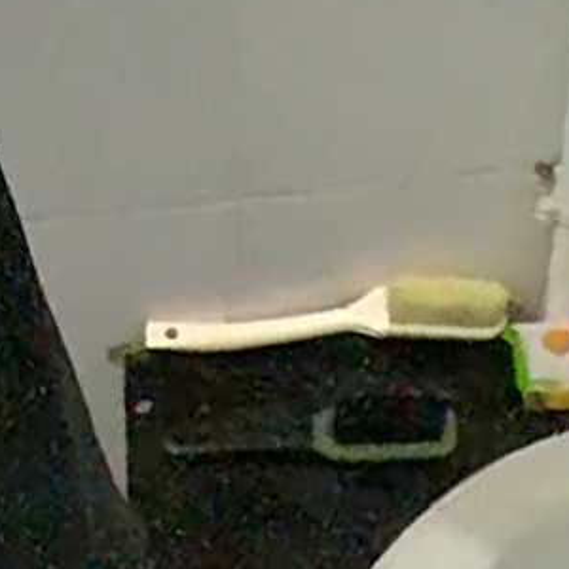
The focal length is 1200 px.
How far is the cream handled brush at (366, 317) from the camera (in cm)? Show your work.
Edges: (147, 321), (510, 305)
True span across the view: about 21.9 cm
Span in the image = sqrt((510 - 147)^2 + (321 - 305)^2) = 363 px
Distance from the camera = focal length * true span / span in the image = 1200 * 21.9 / 363 = 72.4 cm
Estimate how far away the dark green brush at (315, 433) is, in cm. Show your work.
Edges: (167, 440), (458, 440)
True span across the view: about 17.3 cm
Span in the image = 458 - 167 = 291 px
Distance from the camera = focal length * true span / span in the image = 1200 * 17.3 / 291 = 71.3 cm
